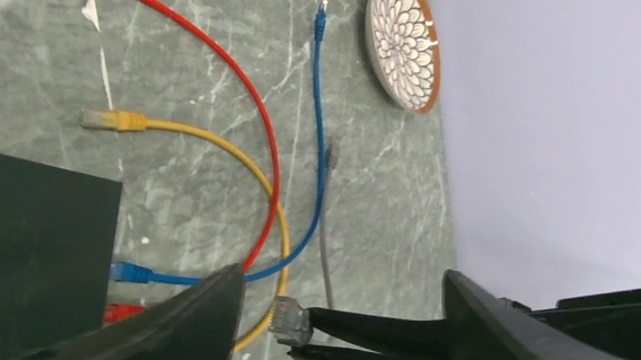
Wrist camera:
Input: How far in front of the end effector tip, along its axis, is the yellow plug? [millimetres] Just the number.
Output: 163
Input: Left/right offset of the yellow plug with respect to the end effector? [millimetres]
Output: left by 163
